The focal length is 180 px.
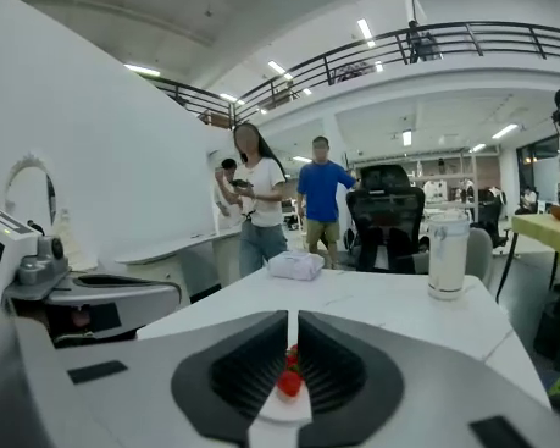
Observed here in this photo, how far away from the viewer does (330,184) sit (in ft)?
6.832

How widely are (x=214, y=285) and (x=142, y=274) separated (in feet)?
3.757

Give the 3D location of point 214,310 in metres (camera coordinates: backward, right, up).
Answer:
(-0.440, -0.172, -0.223)

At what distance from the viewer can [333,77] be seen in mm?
2830

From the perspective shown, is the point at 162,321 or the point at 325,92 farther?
the point at 325,92

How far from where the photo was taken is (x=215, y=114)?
14.286 ft

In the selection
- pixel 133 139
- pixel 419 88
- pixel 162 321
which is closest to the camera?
pixel 162 321

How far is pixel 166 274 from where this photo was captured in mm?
1194

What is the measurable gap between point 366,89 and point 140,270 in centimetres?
362.3

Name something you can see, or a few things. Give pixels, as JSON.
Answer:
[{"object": "plate", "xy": [280, 405]}]

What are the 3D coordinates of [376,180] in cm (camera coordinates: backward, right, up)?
(-105.2, 60.4, 27.7)

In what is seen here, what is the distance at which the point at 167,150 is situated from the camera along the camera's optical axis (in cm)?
171.0

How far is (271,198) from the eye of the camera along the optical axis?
4.011 feet

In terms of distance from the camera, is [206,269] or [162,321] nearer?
[162,321]

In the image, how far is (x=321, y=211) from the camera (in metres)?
2.157

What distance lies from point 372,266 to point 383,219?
1.133ft

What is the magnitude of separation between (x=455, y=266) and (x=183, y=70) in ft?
25.969

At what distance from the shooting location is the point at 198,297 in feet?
6.342
